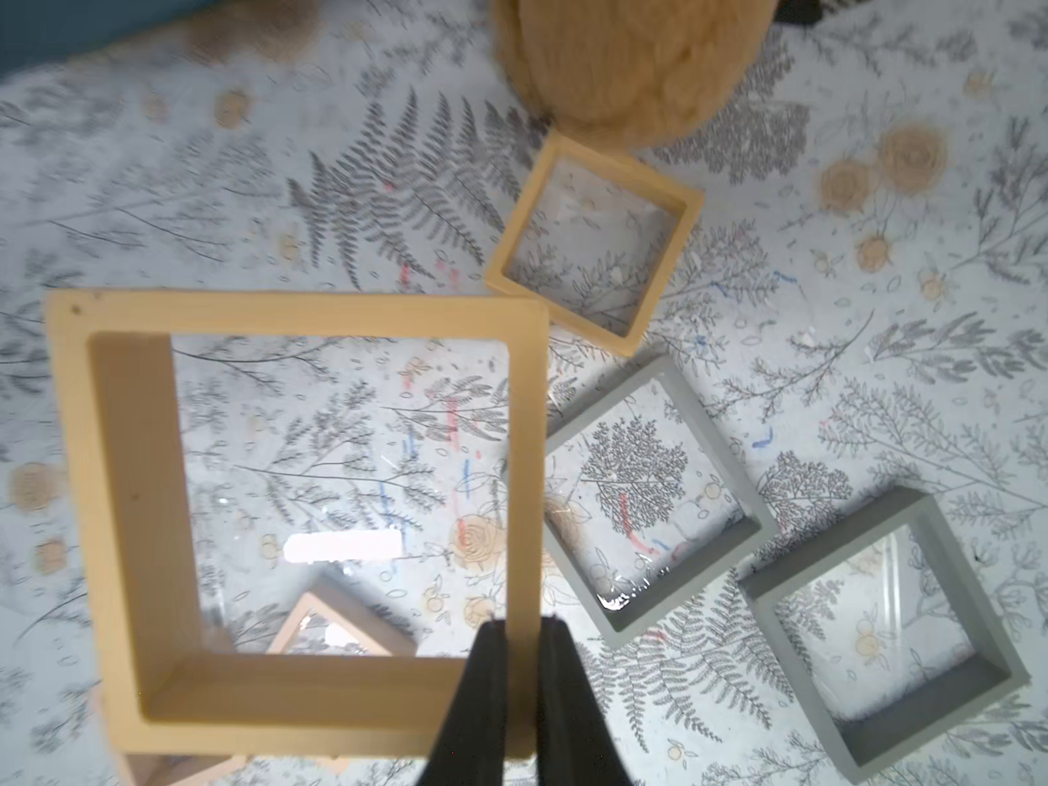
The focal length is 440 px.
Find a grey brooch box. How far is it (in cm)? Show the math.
Pixel: (866, 746)
Edges: (791, 683), (977, 579)
Span in the image = √((977 − 791)² + (683 − 579)²) = 213 px
Actual span ≈ 11.4 cm
Distance = focal length × actual span / span in the image = 440 × 11.4 / 213 = 23.5 cm
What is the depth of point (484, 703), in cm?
6.9
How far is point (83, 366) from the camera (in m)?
0.085
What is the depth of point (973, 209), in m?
0.252
